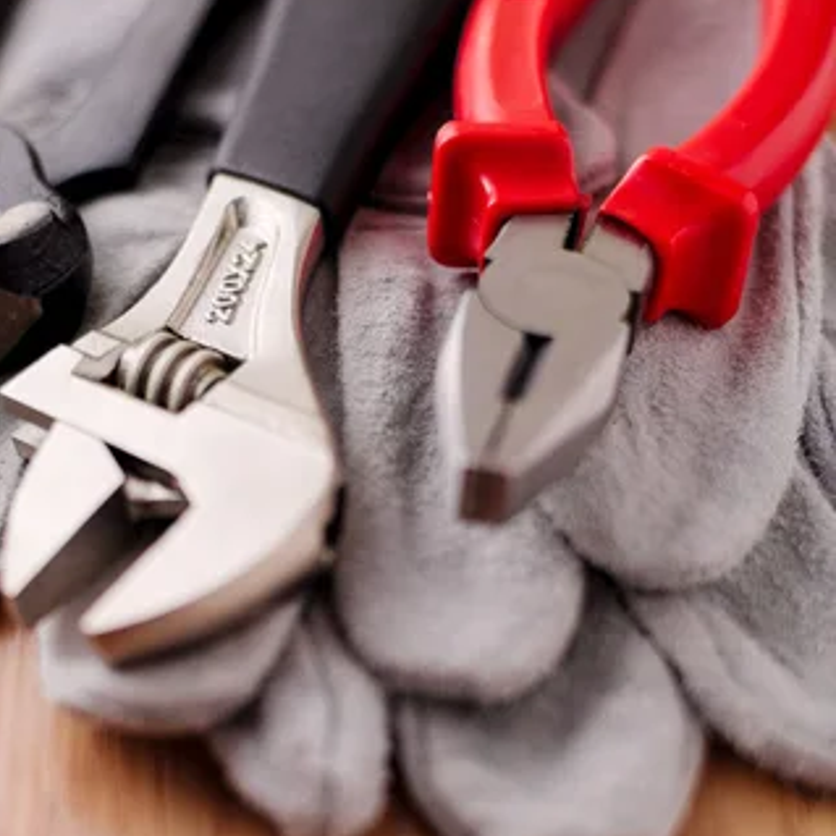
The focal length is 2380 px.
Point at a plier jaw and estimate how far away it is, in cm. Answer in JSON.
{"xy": [538, 357], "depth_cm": 34.5}
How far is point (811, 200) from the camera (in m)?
0.402
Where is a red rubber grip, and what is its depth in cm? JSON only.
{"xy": [512, 69], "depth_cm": 38.4}
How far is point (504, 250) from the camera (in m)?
0.359
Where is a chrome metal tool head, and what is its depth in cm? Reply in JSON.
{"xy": [179, 444], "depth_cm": 34.5}
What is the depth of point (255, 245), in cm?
38.2
